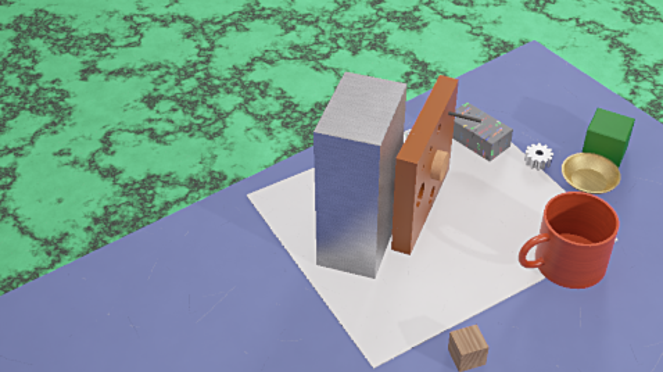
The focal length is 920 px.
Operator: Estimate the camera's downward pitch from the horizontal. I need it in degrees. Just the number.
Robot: 44
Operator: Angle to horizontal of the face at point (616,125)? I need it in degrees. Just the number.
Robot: 0
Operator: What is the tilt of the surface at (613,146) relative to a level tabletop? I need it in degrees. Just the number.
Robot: 89
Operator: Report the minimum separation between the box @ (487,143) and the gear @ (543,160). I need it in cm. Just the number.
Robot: 2.7
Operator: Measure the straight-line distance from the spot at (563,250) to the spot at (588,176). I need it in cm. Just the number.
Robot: 21.0
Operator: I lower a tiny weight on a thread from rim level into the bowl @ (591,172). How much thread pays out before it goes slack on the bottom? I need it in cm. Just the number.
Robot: 1.5
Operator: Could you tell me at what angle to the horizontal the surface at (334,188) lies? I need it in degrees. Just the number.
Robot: 90
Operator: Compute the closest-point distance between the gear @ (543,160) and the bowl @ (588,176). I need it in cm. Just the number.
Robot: 1.7
